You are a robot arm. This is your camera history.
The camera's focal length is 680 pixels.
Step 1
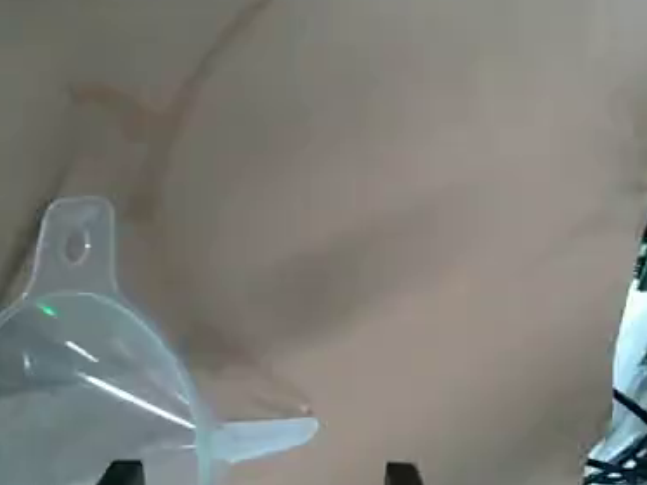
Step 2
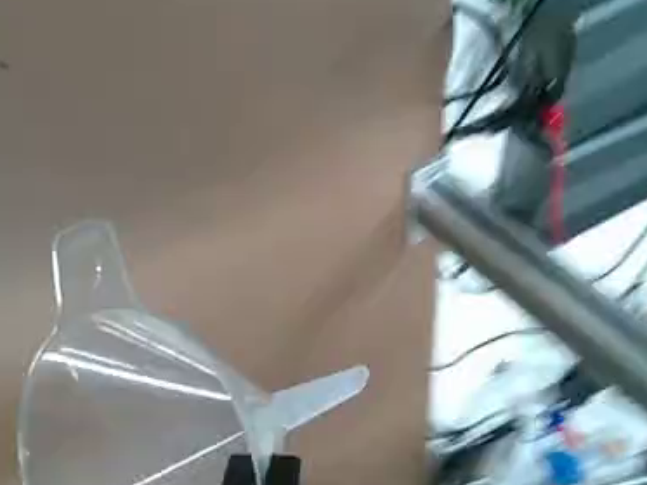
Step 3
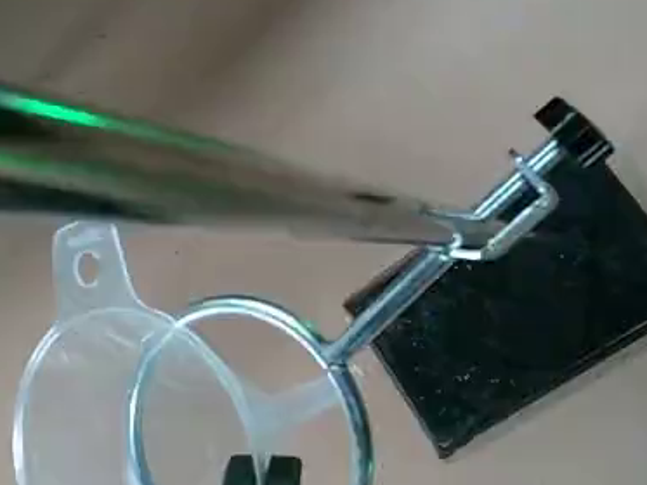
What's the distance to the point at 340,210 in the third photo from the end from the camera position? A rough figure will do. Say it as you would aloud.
two hundred twenty-seven millimetres

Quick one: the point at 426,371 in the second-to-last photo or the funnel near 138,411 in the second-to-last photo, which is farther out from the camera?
the point at 426,371 in the second-to-last photo

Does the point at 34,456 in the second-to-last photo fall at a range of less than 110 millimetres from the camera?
nope

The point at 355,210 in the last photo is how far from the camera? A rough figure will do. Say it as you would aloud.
ninety-three millimetres

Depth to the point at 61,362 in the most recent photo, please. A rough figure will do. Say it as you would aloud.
one hundred ninety-two millimetres

